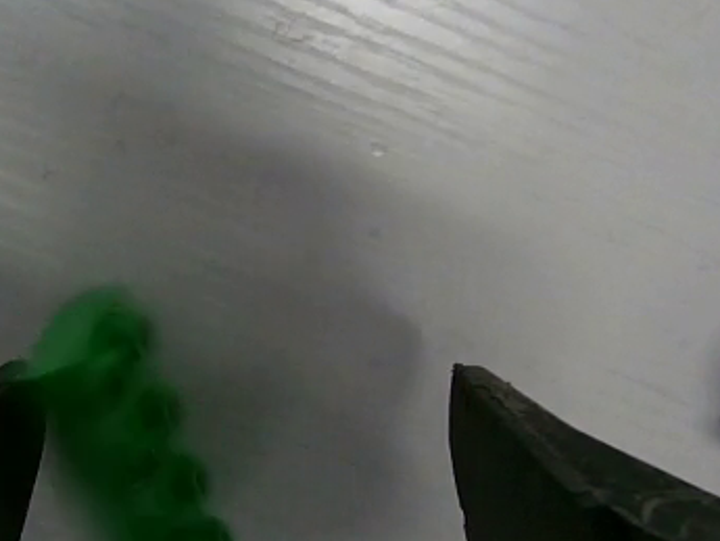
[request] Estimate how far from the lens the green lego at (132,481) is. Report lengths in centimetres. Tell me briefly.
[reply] The distance from the camera to the green lego at (132,481) is 14.1 cm.
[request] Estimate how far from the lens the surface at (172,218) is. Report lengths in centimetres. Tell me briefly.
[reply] The distance from the camera to the surface at (172,218) is 15.2 cm.
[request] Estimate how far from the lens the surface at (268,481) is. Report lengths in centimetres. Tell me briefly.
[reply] The distance from the camera to the surface at (268,481) is 17.4 cm.
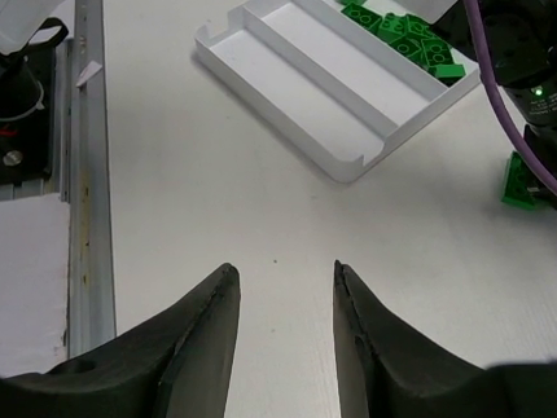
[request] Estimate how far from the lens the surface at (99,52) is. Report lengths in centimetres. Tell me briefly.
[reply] The distance from the camera to the surface at (99,52) is 64.6 cm.
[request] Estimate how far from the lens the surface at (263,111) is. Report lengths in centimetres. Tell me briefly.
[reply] The distance from the camera to the surface at (263,111) is 56.9 cm.
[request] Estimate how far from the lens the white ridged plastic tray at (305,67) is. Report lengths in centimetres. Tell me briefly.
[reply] The distance from the camera to the white ridged plastic tray at (305,67) is 60.1 cm.
